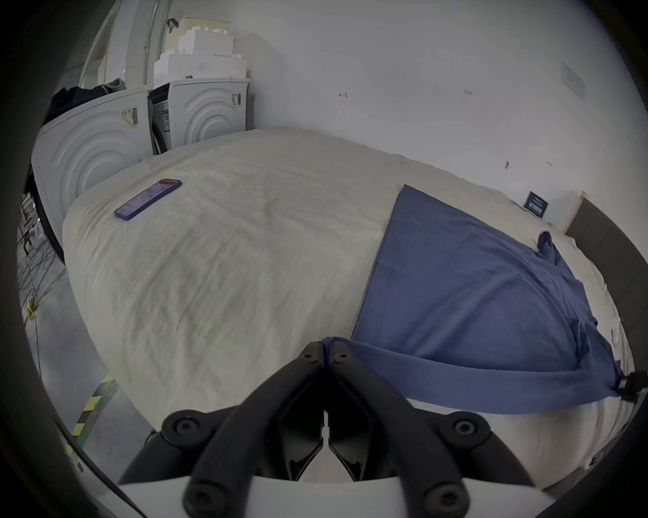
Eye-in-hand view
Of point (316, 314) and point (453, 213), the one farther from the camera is point (453, 213).
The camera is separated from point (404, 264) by 9.9 in.
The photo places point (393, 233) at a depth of 11.9 in.
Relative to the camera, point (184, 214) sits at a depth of 11.3 in.
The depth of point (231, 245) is 9.6 in.
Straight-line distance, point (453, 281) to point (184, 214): 16.8 in.
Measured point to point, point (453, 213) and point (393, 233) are 8.0 in apart.
